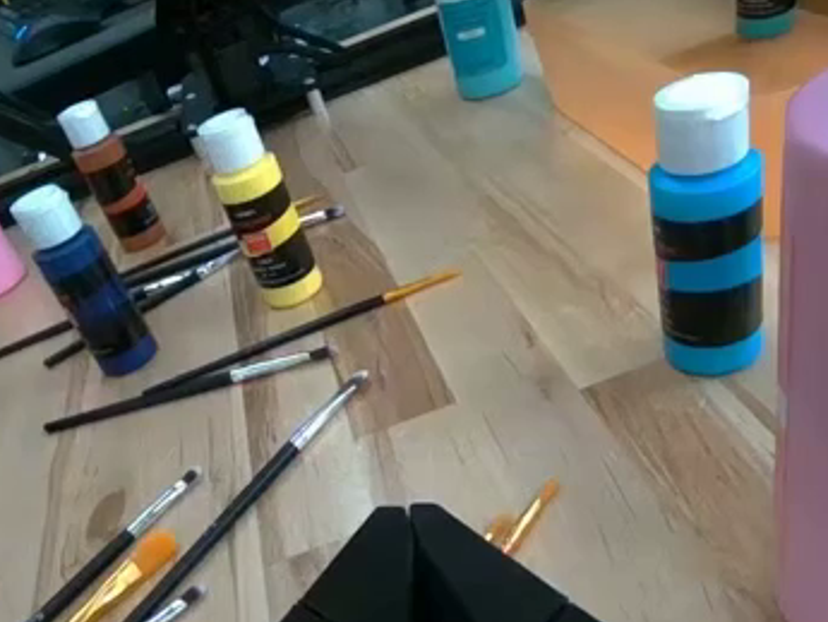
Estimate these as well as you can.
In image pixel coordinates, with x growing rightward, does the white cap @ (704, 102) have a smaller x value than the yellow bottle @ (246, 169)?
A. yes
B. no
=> B
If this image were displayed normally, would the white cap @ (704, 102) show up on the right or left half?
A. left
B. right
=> B
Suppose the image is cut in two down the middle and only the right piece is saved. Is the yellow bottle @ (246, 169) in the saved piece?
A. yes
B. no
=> B
